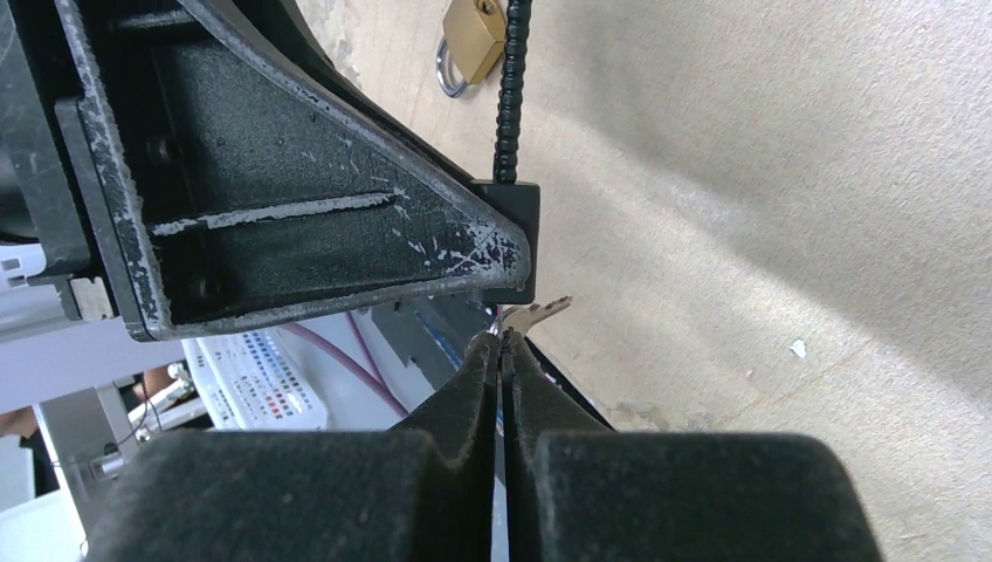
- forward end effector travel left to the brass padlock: 15.2 centimeters
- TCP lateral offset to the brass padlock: left: 1.3 centimeters
